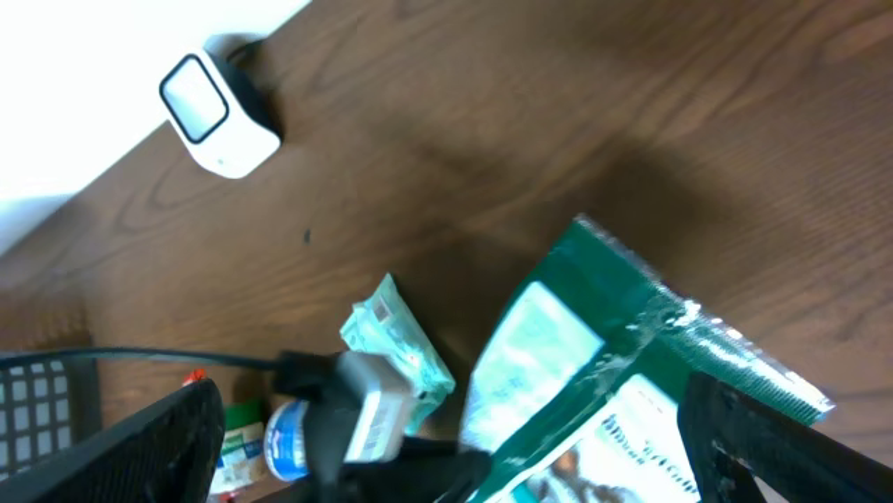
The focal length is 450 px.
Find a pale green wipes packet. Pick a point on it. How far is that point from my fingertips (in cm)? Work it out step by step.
Where the fingertips would meet: at (441, 416), depth ~ 9.5 cm
Pale green wipes packet: at (398, 348), depth ~ 42.4 cm
Ahead = object depth - fingertip depth = 42.4 - 9.5 = 32.9 cm
Right of the fingertips ~ -4.1 cm
Down from the fingertips ~ 5.8 cm
Straight-line distance = sqrt(ahead**2 + right**2 + down**2) = sqrt(32.9**2 + (-4.1)**2 + 5.8**2) = 33.7 cm
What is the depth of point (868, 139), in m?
0.305
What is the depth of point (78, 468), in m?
0.061
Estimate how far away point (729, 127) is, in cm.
34.1
